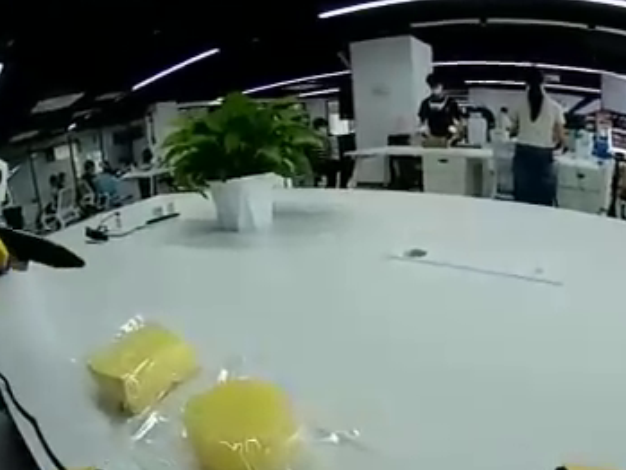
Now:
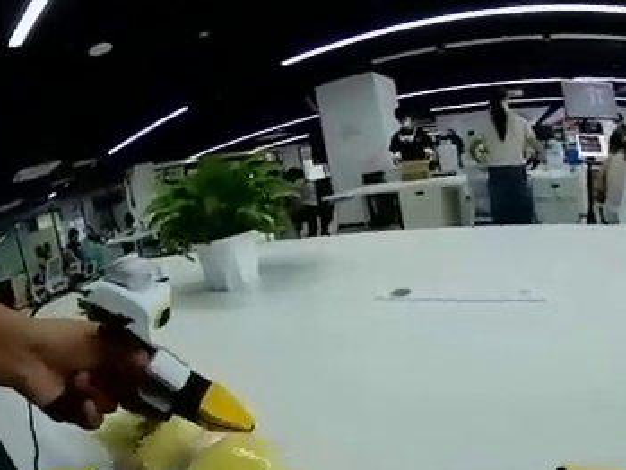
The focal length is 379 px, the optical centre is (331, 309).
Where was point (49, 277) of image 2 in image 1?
[61, 206]
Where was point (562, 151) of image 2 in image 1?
[592, 143]
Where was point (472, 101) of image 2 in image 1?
[508, 79]
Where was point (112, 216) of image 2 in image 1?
[130, 151]
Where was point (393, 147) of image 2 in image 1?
[422, 113]
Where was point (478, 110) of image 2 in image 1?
[513, 88]
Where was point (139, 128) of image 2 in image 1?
[166, 66]
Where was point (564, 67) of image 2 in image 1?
[605, 60]
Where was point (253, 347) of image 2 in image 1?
[260, 289]
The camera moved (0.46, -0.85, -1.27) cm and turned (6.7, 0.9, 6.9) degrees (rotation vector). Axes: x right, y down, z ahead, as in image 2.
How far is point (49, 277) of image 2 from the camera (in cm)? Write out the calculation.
Match in image 1: (61, 206)
Lens distortion: too large to triangulate
Estimated depth ≈ 492.1 cm
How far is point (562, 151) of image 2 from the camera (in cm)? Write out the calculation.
Match in image 1: (592, 143)
Lens distortion: too large to triangulate
Estimated depth ≈ 411.7 cm
